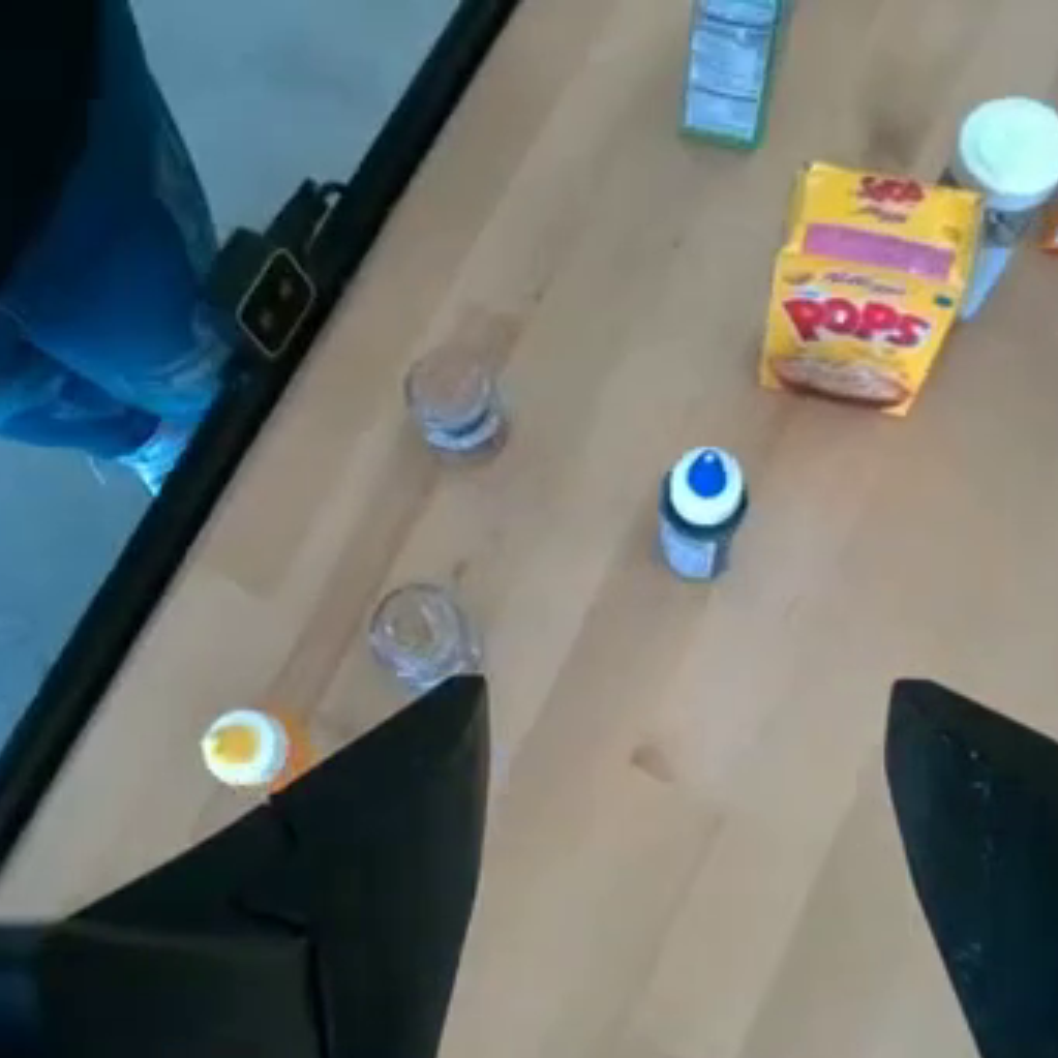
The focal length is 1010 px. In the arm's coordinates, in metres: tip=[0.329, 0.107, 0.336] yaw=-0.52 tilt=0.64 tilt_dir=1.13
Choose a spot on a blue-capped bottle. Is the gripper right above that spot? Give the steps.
Blue-capped bottle: pixel (702, 516)
Going straight down, the gripper lands at: (679, 811)
Gap right in the image ~ 0.011 m
Gap up in the image ~ 0.106 m
Image right, in the arm's axes = (cos(yaw), sin(yaw)) = (cos(-0.52), sin(-0.52)) = (0.868, -0.497)
Image up, in the arm's axes = (-sin(yaw), cos(yaw)) = (0.497, 0.868)
Move = gap right * image right + gap up * image up = 0.011 * (0.868, -0.497) + 0.106 * (0.497, 0.868) = (0.062, 0.087) m
Target = tip + move = (0.329, 0.107) + (0.062, 0.087) = (0.391, 0.194) m
Length of the move = sqrt(0.062**2 + 0.087**2) = 0.107 m
Lined up (within 0.02 m)? 0.107 >= 0.02, so no
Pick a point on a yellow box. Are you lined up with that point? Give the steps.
Yellow box: pixel (873, 265)
Going straight down, the gripper lands at: (679, 811)
Gap right in the image ~ 0.076 m
Gap up in the image ~ 0.193 m
Image right, in the arm's axes = (cos(yaw), sin(yaw)) = (cos(-0.52), sin(-0.52)) = (0.868, -0.497)
Image up, in the arm's axes = (-sin(yaw), cos(yaw)) = (0.497, 0.868)
Move = gap right * image right + gap up * image up = 0.076 * (0.868, -0.497) + 0.193 * (0.497, 0.868) = (0.162, 0.130) m
Target = tip + move = (0.329, 0.107) + (0.162, 0.130) = (0.491, 0.237) m
Length of the move = sqrt(0.162**2 + 0.130**2) = 0.208 m
Lined up (within 0.02 m)? 0.208 >= 0.02, so no
